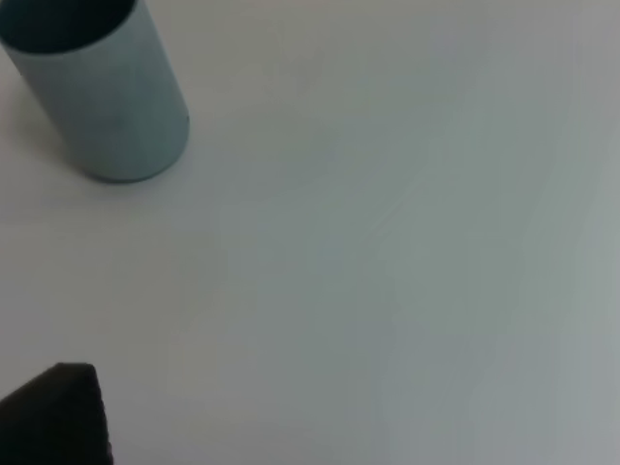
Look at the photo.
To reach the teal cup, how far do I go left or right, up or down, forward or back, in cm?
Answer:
15.5 left, 0.0 up, 27.7 forward
